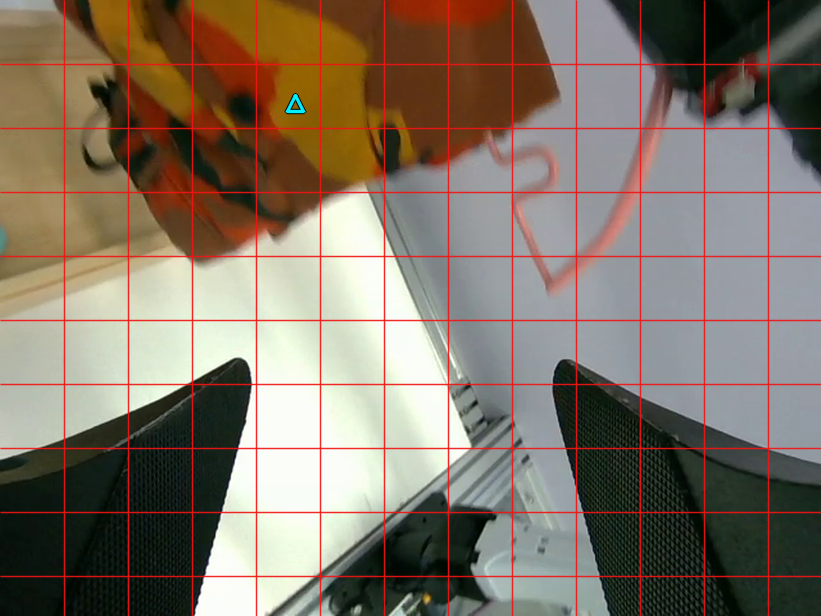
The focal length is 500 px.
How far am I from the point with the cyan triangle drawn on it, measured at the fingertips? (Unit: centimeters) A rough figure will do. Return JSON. {"value_cm": 18}
